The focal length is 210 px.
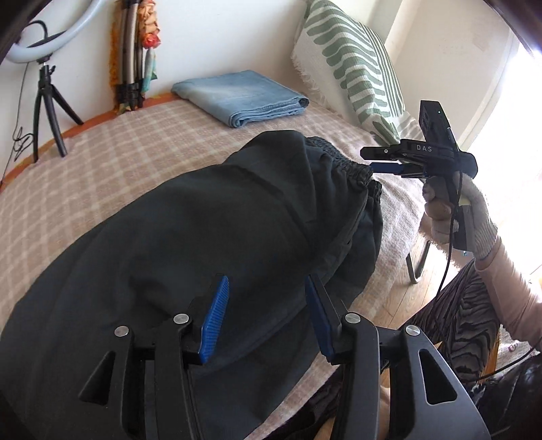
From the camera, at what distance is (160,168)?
0.935ft

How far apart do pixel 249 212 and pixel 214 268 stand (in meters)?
0.069

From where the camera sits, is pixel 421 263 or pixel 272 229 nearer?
pixel 272 229

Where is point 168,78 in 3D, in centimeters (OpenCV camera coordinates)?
(-26.9, -39.5, 41.1)

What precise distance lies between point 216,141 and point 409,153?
0.308 m

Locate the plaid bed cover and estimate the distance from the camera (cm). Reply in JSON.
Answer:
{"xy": [101, 162], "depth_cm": 26.6}

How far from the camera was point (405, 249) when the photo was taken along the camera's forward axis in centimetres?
30.1

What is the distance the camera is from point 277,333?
0.161 m

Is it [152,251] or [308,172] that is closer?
[152,251]

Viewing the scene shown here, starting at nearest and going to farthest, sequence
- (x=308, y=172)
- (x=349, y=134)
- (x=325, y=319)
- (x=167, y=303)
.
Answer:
(x=325, y=319) → (x=167, y=303) → (x=308, y=172) → (x=349, y=134)

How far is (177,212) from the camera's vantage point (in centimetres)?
20.5

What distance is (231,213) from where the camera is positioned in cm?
21.2

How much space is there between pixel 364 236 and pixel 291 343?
0.149 m

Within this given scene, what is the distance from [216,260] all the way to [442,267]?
4.299ft

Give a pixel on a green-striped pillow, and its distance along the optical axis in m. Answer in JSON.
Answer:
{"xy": [352, 68], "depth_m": 0.468}

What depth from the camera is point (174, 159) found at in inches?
11.86

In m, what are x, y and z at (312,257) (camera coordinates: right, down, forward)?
(0.045, 0.034, 0.208)

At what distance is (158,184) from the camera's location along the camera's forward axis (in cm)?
26.8

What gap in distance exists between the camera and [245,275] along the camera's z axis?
0.185 meters
